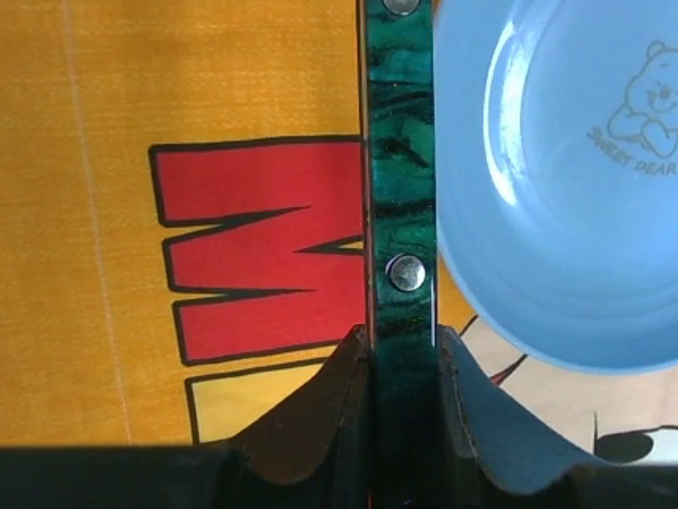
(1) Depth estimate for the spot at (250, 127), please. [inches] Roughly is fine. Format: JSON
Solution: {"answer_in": 7}
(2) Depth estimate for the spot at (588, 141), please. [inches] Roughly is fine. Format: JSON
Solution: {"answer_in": 8}
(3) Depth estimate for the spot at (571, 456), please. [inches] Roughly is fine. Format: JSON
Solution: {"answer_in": 3}
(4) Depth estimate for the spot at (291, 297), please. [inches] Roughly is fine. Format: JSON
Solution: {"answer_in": 8}
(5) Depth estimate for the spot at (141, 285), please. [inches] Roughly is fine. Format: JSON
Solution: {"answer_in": 8}
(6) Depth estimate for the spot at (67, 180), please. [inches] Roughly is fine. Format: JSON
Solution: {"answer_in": 7}
